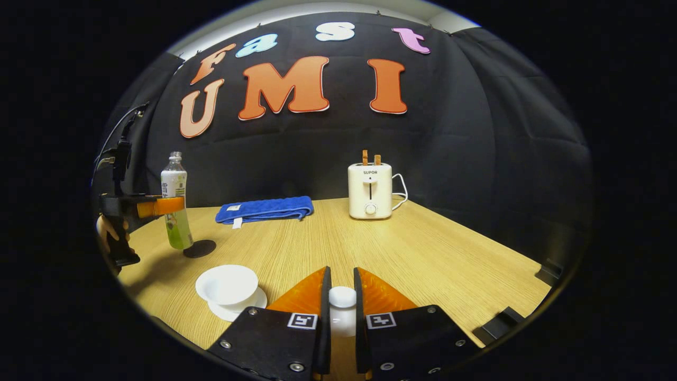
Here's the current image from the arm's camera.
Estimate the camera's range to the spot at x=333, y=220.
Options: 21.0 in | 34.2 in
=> 21.0 in
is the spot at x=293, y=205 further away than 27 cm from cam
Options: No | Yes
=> Yes
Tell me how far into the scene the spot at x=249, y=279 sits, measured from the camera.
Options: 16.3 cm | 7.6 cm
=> 16.3 cm
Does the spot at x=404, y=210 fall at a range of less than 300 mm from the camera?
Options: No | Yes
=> No
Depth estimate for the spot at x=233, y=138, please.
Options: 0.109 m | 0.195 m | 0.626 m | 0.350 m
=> 0.626 m
